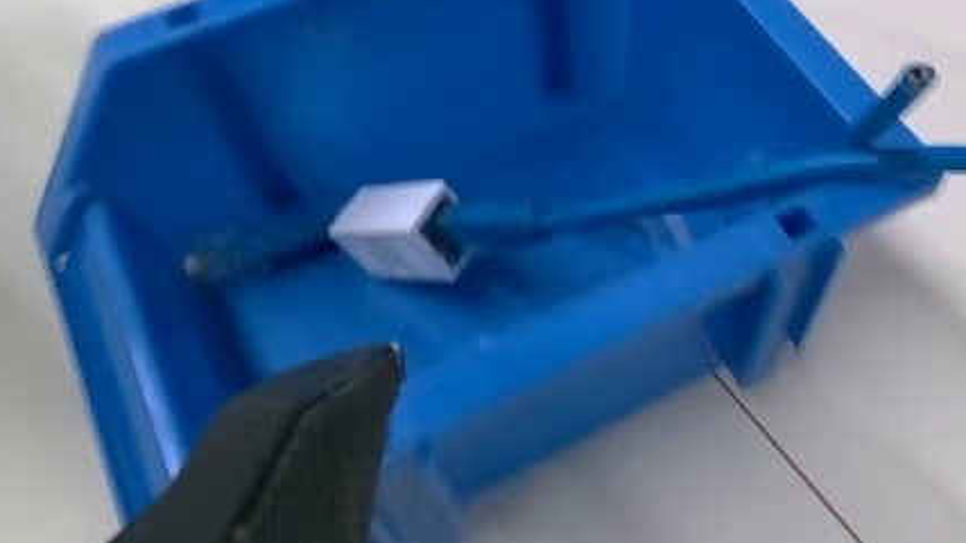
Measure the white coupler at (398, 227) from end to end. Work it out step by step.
True size ≈ 2.8 cm
Endpoints: (398, 182), (398, 279)
Apparent size = 279 - 182 = 97 px
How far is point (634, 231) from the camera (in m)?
0.26
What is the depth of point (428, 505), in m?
0.19
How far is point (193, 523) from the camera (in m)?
0.06
